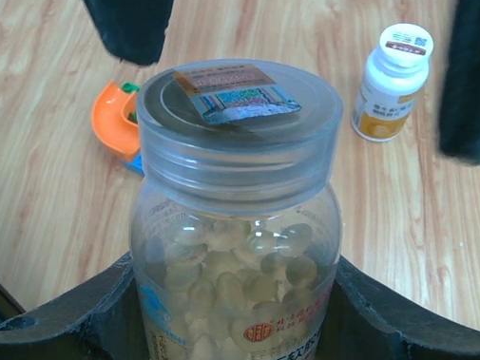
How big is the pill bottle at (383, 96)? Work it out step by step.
Real size: about 10.9 cm
Opposite edges: (365, 138), (416, 25)
Size in pixels = sqrt((416 - 365)^2 + (138 - 25)^2) = 124 px
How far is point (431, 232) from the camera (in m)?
0.356
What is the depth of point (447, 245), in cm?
35.0
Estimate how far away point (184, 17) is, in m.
0.491
